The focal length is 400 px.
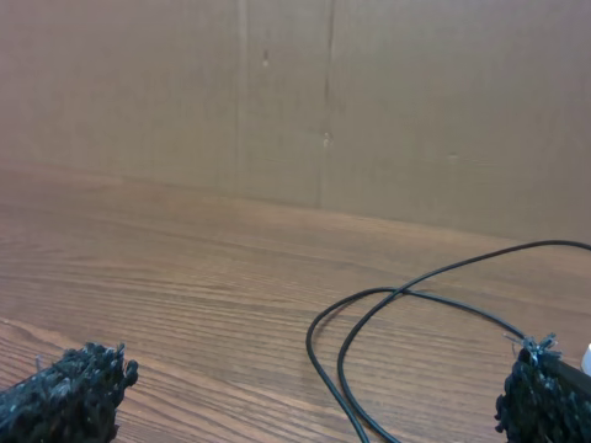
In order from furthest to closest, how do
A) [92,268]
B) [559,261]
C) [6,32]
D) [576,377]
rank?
[6,32] > [559,261] > [92,268] > [576,377]

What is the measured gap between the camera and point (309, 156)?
0.634 m

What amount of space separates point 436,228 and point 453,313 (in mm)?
208

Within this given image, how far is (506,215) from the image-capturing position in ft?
1.852

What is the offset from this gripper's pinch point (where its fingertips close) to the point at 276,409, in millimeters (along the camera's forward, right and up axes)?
(209, -20, -108)

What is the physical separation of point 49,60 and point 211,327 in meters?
0.623

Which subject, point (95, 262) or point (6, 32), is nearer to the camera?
point (95, 262)

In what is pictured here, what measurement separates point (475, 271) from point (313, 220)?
24.4cm

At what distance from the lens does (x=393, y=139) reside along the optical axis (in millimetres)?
580

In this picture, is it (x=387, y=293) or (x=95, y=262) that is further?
(x=95, y=262)

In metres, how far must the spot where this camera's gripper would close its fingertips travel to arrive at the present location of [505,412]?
0.049

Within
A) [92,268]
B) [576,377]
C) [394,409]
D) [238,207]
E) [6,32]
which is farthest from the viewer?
[6,32]

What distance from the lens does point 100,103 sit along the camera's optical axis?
2.384 ft

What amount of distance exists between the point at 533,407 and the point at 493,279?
0.431 meters

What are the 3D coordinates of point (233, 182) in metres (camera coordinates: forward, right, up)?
(0.697, -0.106, 0.067)

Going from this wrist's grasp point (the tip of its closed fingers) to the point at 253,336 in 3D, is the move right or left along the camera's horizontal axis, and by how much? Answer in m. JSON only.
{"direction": "left", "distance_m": 0.045}

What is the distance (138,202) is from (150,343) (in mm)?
347

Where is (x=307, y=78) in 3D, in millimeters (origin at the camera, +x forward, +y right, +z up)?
(590, 18, 212)

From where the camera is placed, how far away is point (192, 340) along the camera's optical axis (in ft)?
1.222

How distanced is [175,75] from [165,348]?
464 mm

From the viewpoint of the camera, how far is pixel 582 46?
1.500 feet

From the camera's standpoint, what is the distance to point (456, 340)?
37.4 cm

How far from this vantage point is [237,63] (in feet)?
2.024

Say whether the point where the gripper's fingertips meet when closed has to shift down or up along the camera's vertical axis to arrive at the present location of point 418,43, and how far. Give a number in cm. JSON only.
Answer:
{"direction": "up", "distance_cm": 27.2}

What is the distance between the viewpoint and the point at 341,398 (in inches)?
12.09

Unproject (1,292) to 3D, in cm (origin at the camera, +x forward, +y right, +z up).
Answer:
(43.5, -30.7, -7.4)

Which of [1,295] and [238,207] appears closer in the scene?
[1,295]
